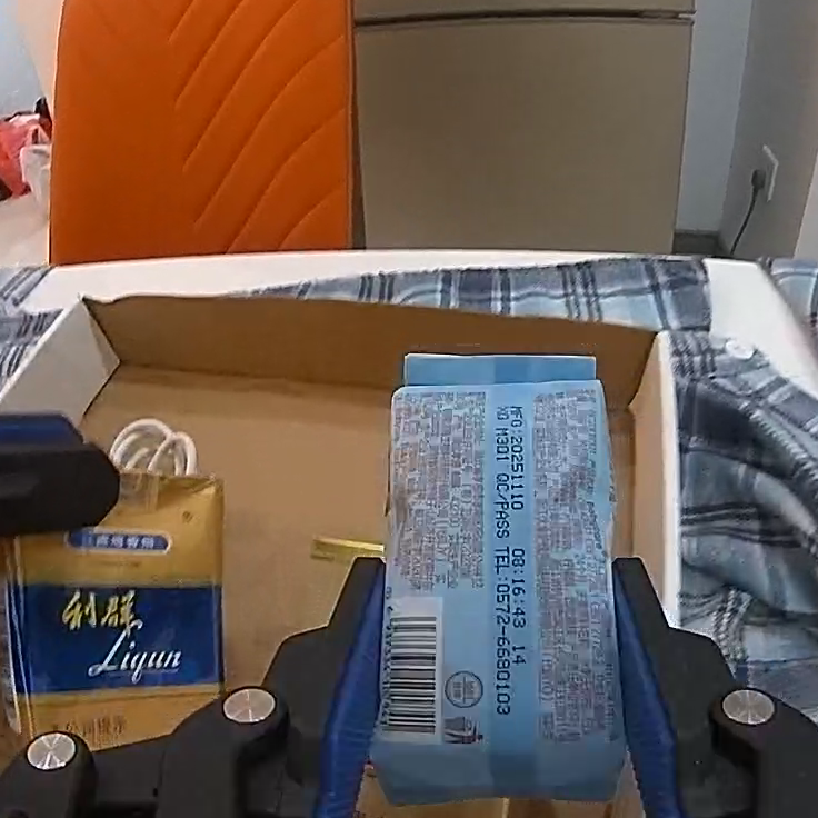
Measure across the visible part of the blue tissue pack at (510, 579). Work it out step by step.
Actual size ≈ 3.7 cm
Edge pixels: (387, 579), (610, 579)
Size in the image = 610 − 387 = 223 px
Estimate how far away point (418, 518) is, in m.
0.116
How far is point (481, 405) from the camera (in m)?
0.125
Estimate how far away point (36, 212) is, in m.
2.064
